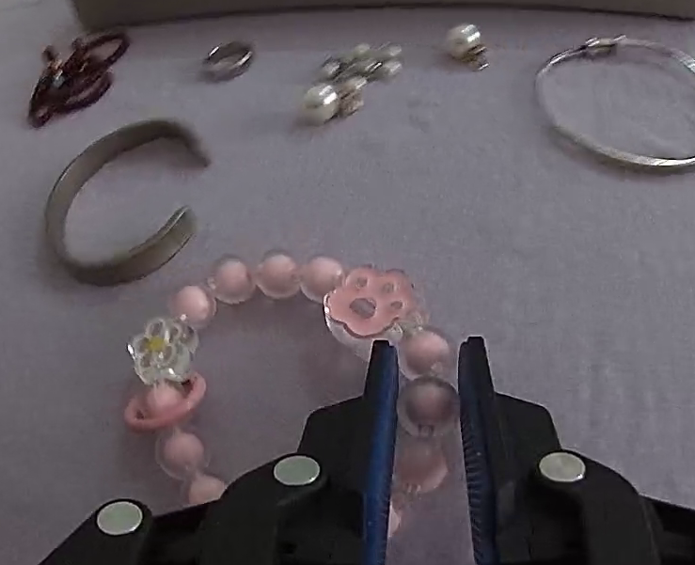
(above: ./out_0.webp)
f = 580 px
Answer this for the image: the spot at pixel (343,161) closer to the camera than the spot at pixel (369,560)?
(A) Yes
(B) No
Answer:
B
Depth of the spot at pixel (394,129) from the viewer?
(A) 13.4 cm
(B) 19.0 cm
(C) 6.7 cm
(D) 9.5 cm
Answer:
B
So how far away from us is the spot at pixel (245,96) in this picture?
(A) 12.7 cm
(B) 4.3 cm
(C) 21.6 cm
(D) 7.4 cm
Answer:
C
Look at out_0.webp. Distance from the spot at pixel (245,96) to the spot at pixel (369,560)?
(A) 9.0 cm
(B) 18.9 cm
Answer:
B
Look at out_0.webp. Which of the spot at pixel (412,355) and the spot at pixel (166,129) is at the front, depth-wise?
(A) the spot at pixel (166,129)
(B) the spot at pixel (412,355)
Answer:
B
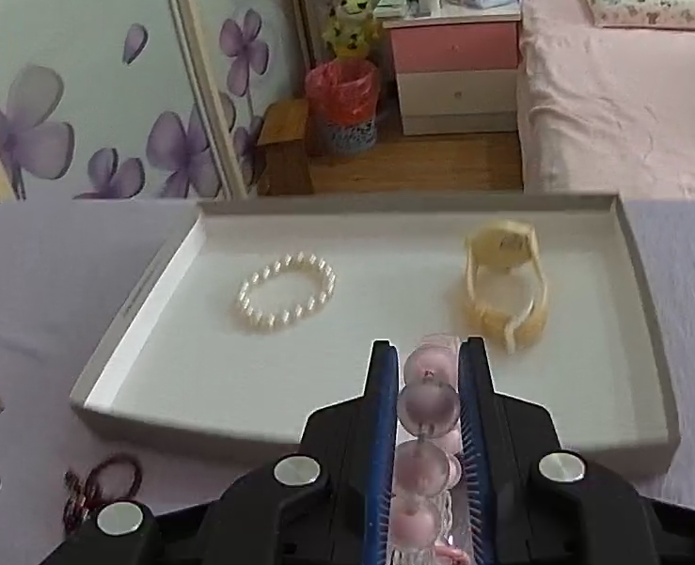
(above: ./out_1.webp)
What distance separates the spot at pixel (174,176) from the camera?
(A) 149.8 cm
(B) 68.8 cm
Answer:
A
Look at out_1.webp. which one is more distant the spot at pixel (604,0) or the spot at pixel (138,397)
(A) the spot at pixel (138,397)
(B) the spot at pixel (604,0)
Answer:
B
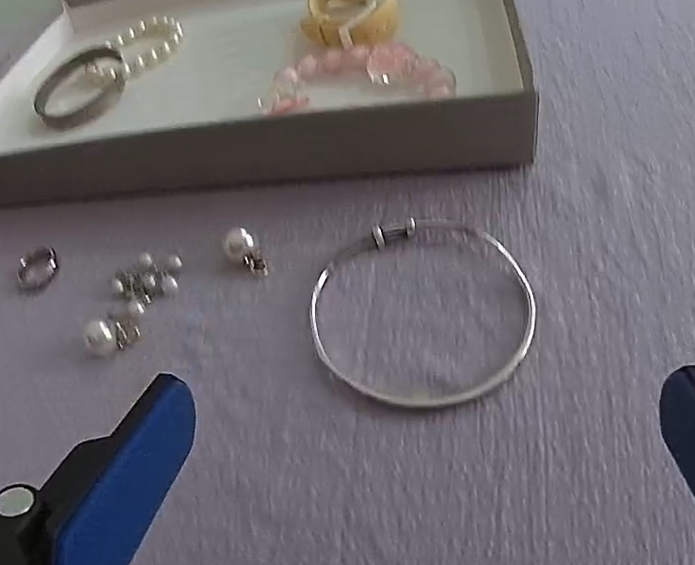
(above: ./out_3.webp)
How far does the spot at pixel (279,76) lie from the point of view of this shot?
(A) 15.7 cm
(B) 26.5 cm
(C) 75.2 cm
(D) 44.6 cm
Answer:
B
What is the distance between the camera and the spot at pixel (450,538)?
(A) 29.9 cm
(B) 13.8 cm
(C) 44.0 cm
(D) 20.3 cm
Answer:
B
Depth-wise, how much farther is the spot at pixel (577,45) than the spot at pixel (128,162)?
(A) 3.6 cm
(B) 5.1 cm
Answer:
A
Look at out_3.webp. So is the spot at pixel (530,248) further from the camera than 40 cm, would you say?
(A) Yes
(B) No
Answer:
B
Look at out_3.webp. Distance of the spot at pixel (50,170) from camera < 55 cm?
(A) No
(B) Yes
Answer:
B
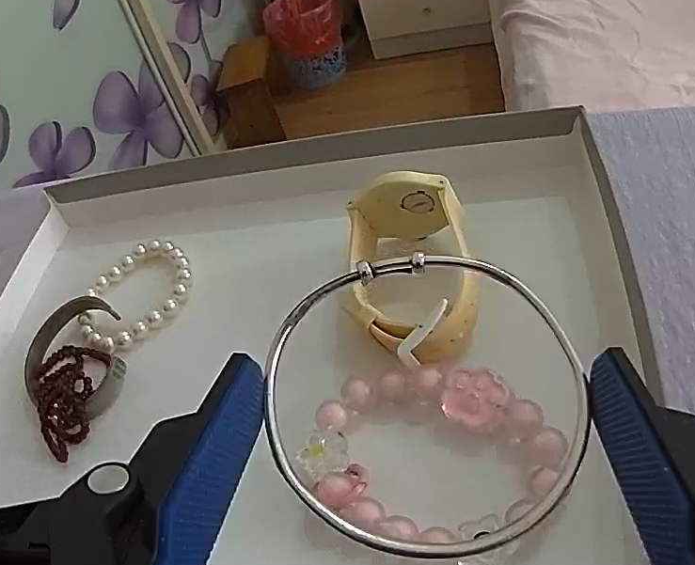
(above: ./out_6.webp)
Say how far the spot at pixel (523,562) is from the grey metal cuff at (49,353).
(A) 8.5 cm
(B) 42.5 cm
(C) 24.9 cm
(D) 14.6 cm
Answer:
C
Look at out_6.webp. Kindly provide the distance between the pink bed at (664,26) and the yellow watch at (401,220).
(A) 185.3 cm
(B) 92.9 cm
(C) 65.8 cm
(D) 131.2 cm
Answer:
B
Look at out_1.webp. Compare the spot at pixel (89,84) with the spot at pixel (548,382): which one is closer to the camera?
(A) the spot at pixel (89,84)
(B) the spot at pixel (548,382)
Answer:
B
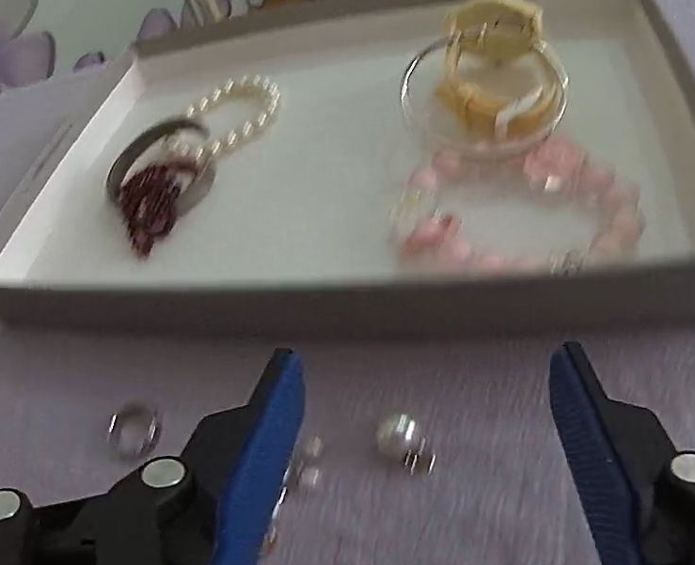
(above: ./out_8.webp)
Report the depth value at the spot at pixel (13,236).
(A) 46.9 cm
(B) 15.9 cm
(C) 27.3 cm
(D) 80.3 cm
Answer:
C
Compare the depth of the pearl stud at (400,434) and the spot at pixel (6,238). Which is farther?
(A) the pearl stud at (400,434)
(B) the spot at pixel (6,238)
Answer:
B
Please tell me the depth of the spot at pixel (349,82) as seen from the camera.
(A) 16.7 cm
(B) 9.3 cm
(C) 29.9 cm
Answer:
C
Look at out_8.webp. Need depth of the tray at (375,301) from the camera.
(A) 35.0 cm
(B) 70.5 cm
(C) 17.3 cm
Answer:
C
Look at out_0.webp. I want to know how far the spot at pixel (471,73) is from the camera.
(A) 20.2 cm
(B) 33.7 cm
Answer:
A
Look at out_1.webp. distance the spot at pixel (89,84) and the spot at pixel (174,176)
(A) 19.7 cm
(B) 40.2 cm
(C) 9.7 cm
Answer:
B
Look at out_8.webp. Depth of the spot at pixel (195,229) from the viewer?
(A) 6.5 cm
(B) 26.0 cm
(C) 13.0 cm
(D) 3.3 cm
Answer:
B
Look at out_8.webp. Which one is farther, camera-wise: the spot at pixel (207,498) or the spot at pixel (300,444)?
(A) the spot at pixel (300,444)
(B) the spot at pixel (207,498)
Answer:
A
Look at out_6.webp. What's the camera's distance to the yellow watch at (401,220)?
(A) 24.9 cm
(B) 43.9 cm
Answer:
A
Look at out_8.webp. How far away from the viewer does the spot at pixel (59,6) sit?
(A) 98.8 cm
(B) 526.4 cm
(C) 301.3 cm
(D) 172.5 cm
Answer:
A
